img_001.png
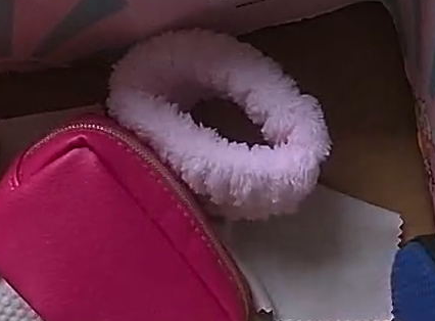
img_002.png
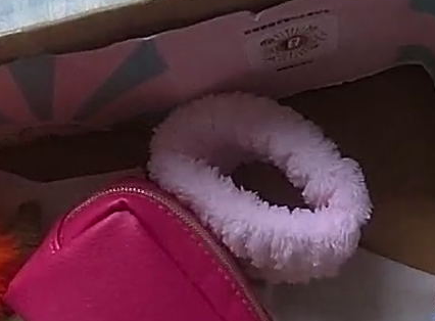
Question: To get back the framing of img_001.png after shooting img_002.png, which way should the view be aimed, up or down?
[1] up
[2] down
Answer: 2

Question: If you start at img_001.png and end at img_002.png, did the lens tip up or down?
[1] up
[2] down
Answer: 1

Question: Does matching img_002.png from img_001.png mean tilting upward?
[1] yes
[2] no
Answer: 1

